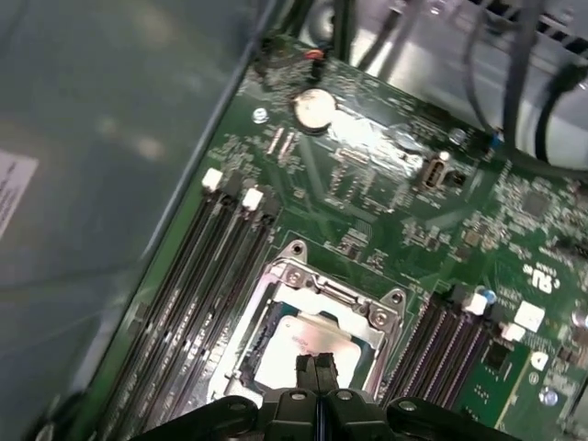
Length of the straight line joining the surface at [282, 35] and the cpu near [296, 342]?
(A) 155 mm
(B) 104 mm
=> A
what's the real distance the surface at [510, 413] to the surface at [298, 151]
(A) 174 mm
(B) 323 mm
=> A
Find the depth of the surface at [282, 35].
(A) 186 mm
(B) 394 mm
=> A
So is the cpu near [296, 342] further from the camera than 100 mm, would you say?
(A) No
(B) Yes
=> B
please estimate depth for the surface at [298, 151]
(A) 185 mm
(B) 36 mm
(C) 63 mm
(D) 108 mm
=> A
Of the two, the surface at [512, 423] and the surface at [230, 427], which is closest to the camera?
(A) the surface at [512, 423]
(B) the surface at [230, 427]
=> B
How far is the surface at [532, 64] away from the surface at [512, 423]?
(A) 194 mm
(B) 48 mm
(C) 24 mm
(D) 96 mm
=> A
